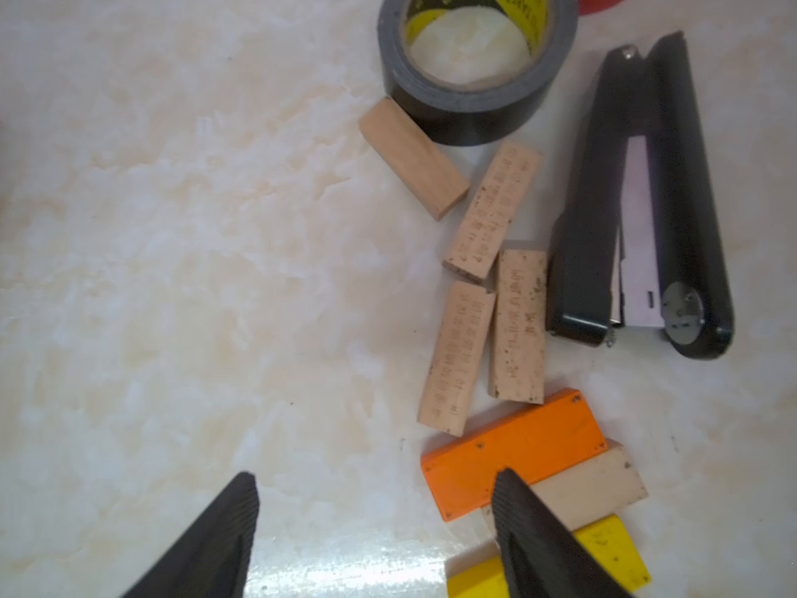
Suppose a gust pushed the orange block located at x=515, y=450 rightward in the camera's view. Would that bring it nearer to the black stapler located at x=644, y=208 side to side?
Yes
If I slice the image with a vertical cut through the gripper, which piece, left or right, would not contain the orange block located at x=515, y=450?
Left
If arms enter from the left and right edges of the photo and the nearer arm always does the grasp, should the right arm take the pale block located at x=587, y=488?
Yes
From the camera's perspective, should a hand pushing the pale block located at x=587, y=488 sideways away from the gripper start on its right or left side?
Left
Going from the top of the image toward the bottom, which do you get to later: the orange block located at x=515, y=450 or the black stapler located at x=644, y=208?
The orange block
